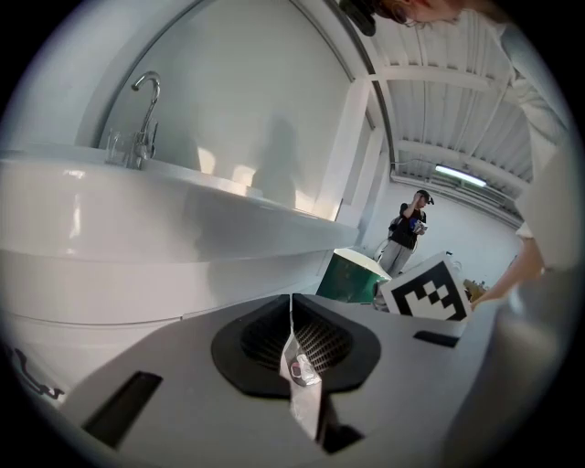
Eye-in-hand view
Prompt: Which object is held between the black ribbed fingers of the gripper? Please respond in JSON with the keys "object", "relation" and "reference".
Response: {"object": "small crumpled silvery-white item", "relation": "between", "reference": "black ribbed gripper fingers"}

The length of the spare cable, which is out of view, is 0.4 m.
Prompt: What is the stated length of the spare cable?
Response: 0.4 m

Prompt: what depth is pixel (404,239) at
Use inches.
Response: 48.7 inches

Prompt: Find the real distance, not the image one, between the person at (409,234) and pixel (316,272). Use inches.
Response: 59.4 inches

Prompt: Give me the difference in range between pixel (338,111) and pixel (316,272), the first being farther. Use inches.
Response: 29.0 inches

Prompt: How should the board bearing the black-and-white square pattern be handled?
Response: Hold it by the edges, keeping the pattern unobstructed.

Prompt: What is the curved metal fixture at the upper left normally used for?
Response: Dispensing water

